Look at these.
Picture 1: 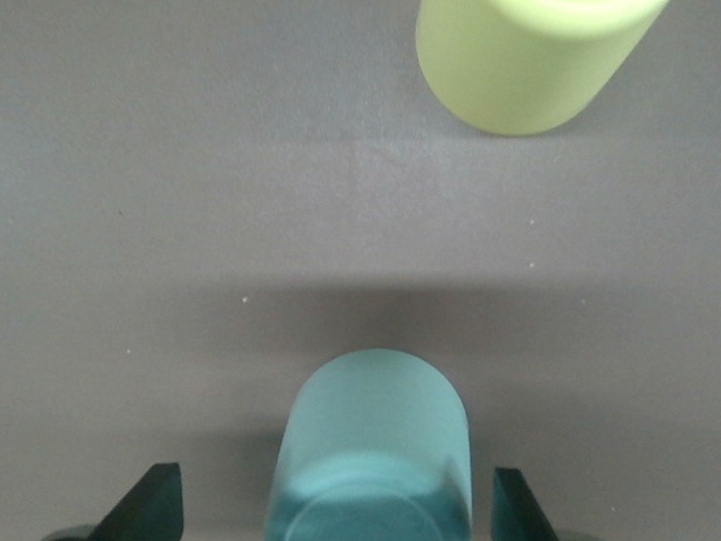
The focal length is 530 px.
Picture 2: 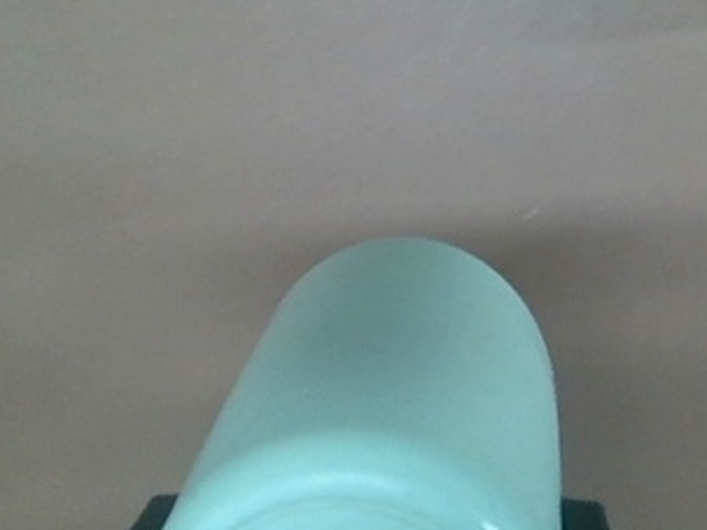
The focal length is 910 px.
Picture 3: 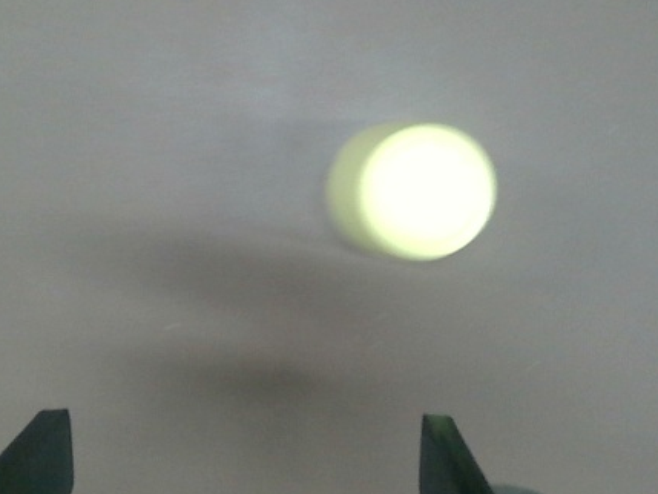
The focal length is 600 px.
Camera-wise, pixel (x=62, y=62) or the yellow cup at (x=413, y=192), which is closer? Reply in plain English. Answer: Measured from the camera, the closer of pixel (x=62, y=62) and the yellow cup at (x=413, y=192) is the yellow cup at (x=413, y=192).
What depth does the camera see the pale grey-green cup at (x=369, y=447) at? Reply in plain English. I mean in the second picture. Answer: The z-distance from the camera to the pale grey-green cup at (x=369, y=447) is 11.7 cm.
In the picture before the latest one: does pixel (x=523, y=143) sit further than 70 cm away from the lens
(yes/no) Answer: No.
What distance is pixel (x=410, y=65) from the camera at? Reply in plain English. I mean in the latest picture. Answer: The scene depth at pixel (x=410, y=65) is 32.1 cm.
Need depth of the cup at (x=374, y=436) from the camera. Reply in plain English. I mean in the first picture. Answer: From the lens, the cup at (x=374, y=436) is about 14.6 cm away.
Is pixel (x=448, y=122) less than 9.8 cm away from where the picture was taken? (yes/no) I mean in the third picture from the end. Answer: No.
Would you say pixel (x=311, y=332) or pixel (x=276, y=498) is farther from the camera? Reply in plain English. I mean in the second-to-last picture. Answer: Checking pixel (x=311, y=332) against pixel (x=276, y=498), the farther from the camera turns out to be pixel (x=311, y=332).
